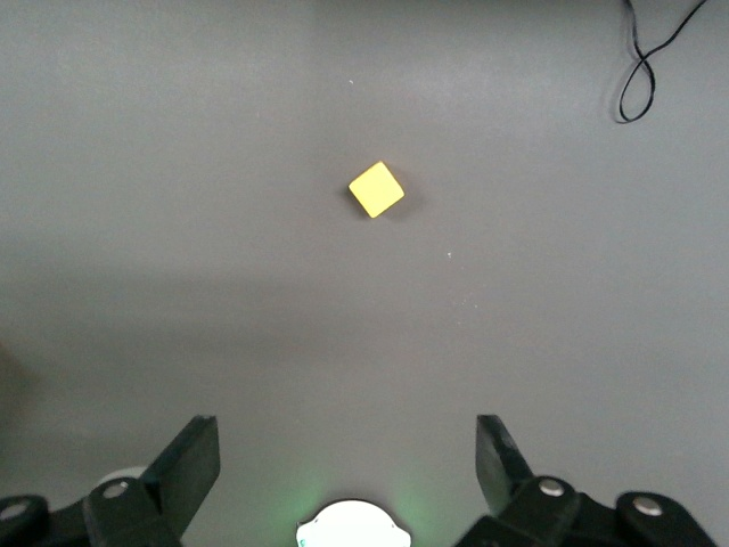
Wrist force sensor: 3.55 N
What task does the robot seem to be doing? Probably picking up a small block
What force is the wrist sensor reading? 3.55 N
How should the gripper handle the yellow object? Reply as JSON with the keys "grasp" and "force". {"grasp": "turn the jaws to line up with two opposite sides, then close on them", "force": "gentle but firm"}
How far is pixel [168, 246] away from the table at [347, 455]? 41.8 centimeters
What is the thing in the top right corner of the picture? A looped black cable
What distance is the table at [347, 455] from the camera at? 69.9 centimeters
